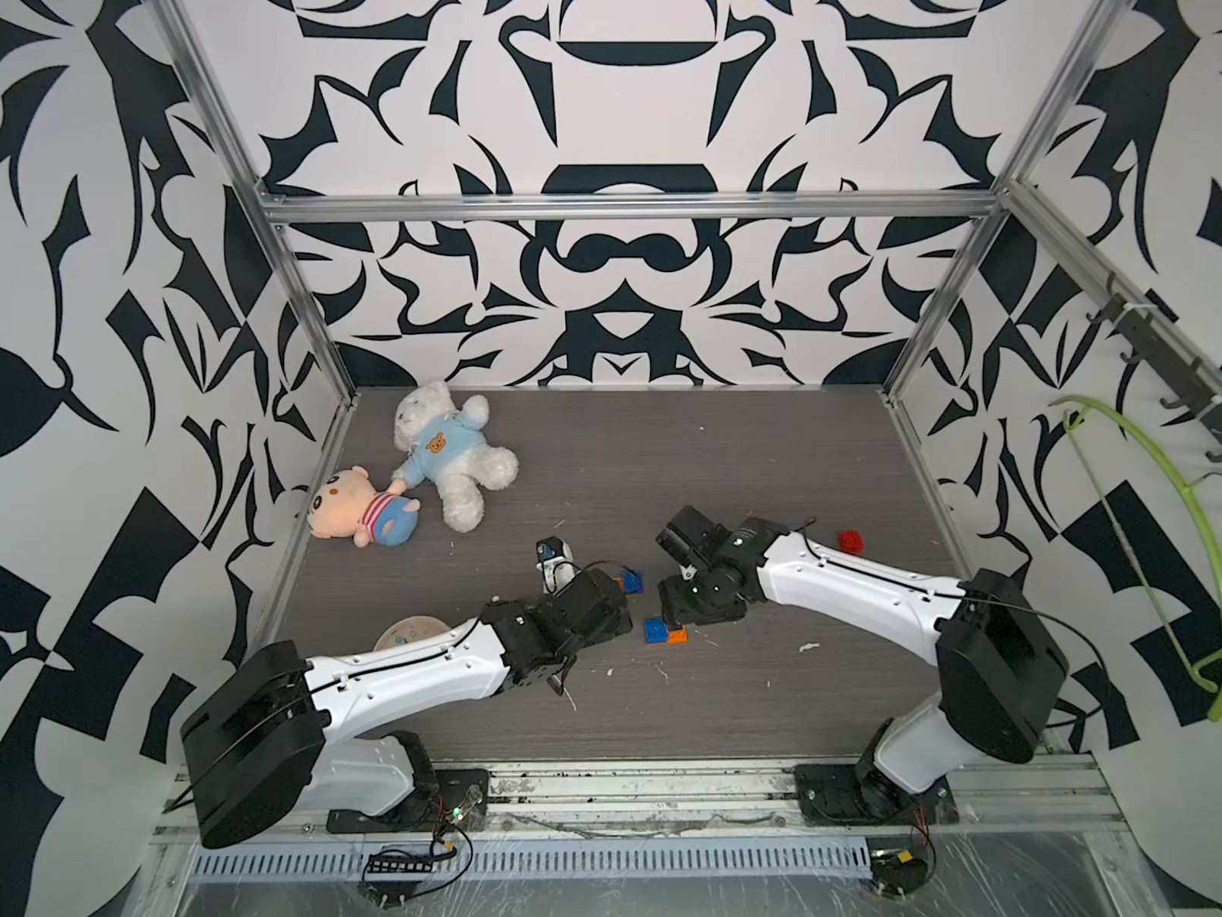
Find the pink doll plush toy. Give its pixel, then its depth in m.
(389, 518), 0.938 m
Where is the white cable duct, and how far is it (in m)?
(668, 861), 0.715 m
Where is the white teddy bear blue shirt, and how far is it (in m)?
(459, 461), 1.016 m
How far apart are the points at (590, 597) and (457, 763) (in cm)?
35.9
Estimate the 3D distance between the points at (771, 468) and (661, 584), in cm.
43.4
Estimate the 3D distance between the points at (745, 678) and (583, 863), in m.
0.325
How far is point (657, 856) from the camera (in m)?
0.719
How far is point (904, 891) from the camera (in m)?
0.696
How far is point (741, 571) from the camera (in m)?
0.611
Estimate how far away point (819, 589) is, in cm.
55.1
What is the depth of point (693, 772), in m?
0.784
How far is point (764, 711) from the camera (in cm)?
83.4
